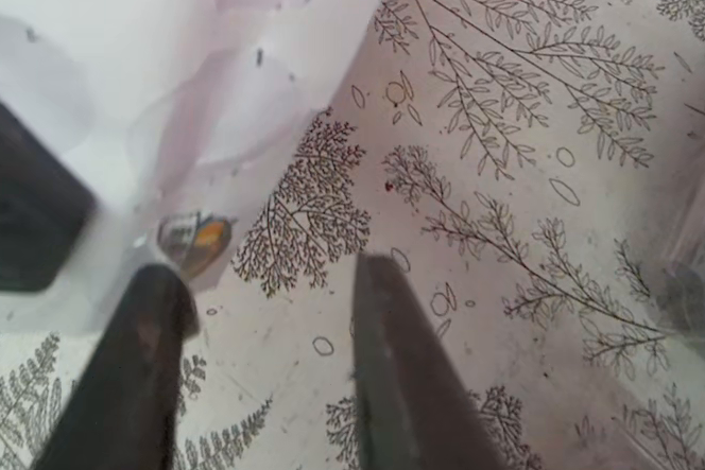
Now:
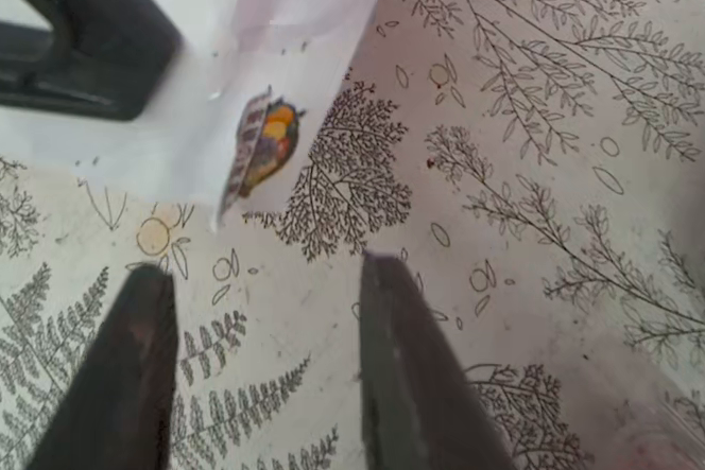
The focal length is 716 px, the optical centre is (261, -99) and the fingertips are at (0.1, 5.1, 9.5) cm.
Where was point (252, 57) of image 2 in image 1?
[178, 195]
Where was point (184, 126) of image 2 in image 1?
[105, 274]
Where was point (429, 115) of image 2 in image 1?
[386, 135]
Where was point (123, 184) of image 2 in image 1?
[44, 325]
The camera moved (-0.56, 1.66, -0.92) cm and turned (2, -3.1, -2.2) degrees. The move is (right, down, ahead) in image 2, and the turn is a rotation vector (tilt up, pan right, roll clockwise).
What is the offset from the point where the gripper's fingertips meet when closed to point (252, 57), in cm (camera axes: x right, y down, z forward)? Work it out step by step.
Match in image 1: (178, 195)
Lens distortion: small
With the camera's turn undone = (178, 195) rotated by (-2, 3.1, 2.2) degrees = (204, 220)
Disparity in y = 220 − 57 = 163 px
Pixels from centre = 220 − (-99) = 319 px
Depth = (focal length × move down − pixels from centre × move ahead) / disparity = (716 × 1.66 − 319 × (-0.92)) / 163 = (1188.56 − (-293.48)) / 163 = 1482.04 / 163 = 9.1 cm
Right of the camera = (x − centre x) × depth / focal length = (252 − 261) × 9.1 / 716 = -0.1 cm
Down from the camera = (y − centre y) × depth / focal length = (57 − (-99)) × 9.1 / 716 = 2.0 cm
Offset = (right, down, depth) − fingertips = (-0.1, 2.0, 9.1) − (0.1, 5.1, 9.5) = (-0.2, -3.1, -0.4) cm
Between the fingers? no
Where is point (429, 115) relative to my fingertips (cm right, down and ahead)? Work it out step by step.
Match in image 1: (386, 135)
Lens distortion: small
With the camera's turn undone = (386, 135) rotated by (-2, 3.1, 2.2) degrees = (418, 171)
Disparity in y = 171 − 115 = 56 px
Pixels from centre = 171 − (-99) = 270 px
Depth = (focal length × move down − pixels from centre × move ahead) / disparity = (716 × 1.66 − 270 × (-0.92)) / 56 = (1188.56 − (-248.4)) / 56 = 1436.96 / 56 = 25.7 cm
Right of the camera ≈ 6.0 cm
Down from the camera ≈ 7.2 cm
Offset = (right, down, depth) − fingertips = (6.0, 7.2, 25.7) − (0.1, 5.1, 9.5) = (5.9, 2.1, 16.2) cm
Between the fingers? no
